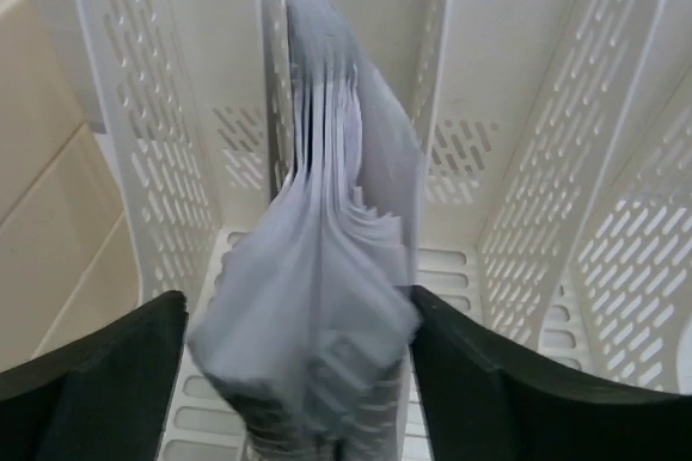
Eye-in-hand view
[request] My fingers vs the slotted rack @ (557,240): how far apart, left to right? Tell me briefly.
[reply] From here, 14.7 cm to the right.
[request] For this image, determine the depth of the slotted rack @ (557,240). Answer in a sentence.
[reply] That's 27.0 cm.
